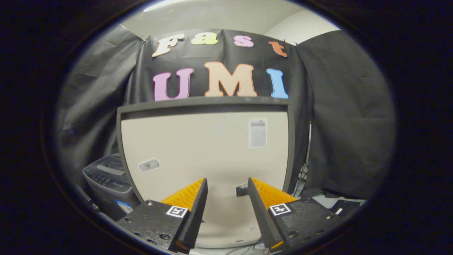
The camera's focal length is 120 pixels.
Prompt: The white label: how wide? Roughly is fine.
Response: 36mm

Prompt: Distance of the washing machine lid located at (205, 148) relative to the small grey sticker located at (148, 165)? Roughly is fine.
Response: 119mm

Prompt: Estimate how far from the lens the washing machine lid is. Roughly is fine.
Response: 190mm

